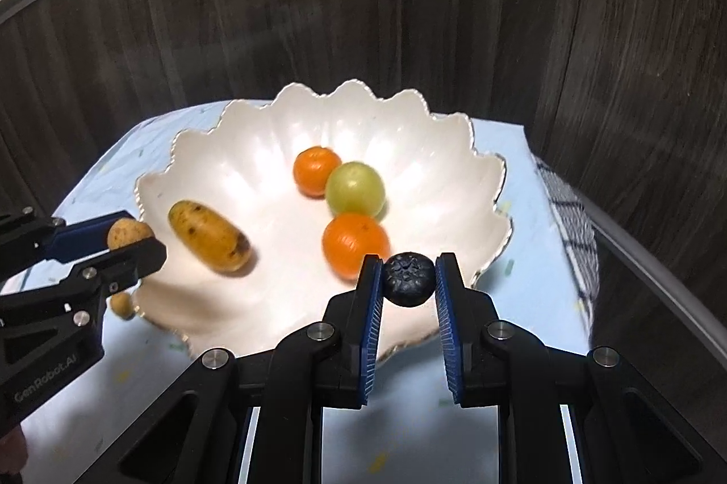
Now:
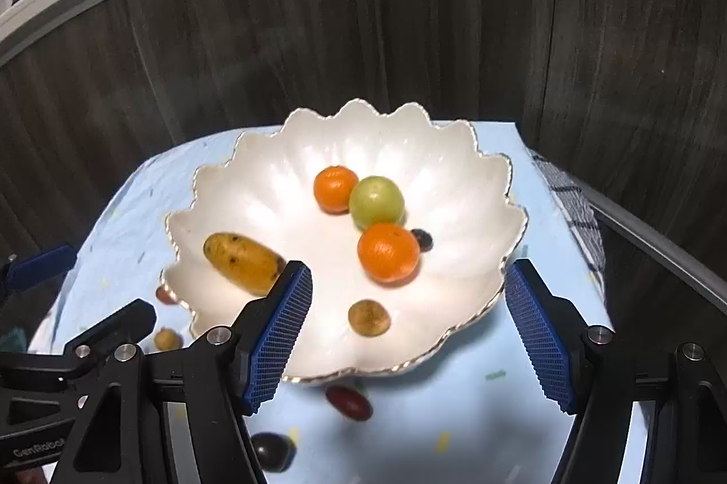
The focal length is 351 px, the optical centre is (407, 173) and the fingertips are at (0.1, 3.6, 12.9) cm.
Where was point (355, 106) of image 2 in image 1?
[352, 87]
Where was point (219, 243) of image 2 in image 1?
[181, 211]
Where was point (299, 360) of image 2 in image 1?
[243, 348]
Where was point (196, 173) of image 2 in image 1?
[177, 136]
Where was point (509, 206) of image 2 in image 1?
[496, 213]
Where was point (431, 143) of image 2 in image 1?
[425, 135]
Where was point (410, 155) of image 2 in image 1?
[402, 145]
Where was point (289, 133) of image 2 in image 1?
[280, 107]
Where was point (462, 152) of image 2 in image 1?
[456, 149]
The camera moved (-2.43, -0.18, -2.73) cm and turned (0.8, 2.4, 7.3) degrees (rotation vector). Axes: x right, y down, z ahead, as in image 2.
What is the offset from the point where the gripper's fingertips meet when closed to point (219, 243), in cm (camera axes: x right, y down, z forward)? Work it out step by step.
Same point in image 1: (181, 211)
Lens distortion: too large to triangulate
Depth ≈ 23.3 cm
Right of the camera ≈ -14.1 cm
Down from the camera ≈ 5.3 cm
From the fingertips = (right, down, depth) - fingertips = (-14.1, 5.3, 23.3) - (0.1, 3.6, 12.9) = (-14.2, 1.7, 10.4) cm
Between the fingers? no
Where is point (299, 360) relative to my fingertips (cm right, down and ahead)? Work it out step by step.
Same point in image 1: (243, 348)
Lens distortion: too large to triangulate
Depth ≈ 20.3 cm
Right of the camera ≈ -7.2 cm
Down from the camera ≈ 12.5 cm
From the fingertips = (right, down, depth) - fingertips = (-7.2, 12.5, 20.3) - (0.1, 3.6, 12.9) = (-7.3, 8.9, 7.4) cm
Between the fingers? no
